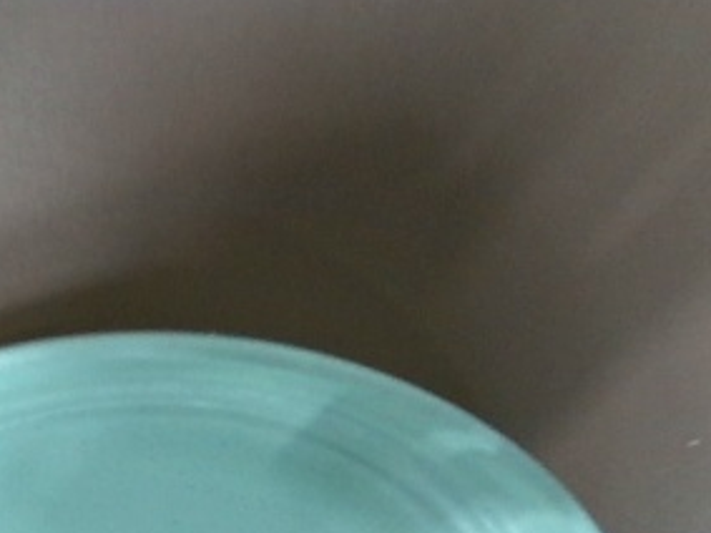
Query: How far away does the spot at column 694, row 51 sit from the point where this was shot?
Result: 17.4 cm
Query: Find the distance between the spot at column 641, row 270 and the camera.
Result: 18.4 cm
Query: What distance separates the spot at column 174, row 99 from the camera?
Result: 15.8 cm
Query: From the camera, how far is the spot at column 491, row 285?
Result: 17.8 cm
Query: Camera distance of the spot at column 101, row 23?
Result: 15.3 cm
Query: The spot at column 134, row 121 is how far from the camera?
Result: 15.8 cm
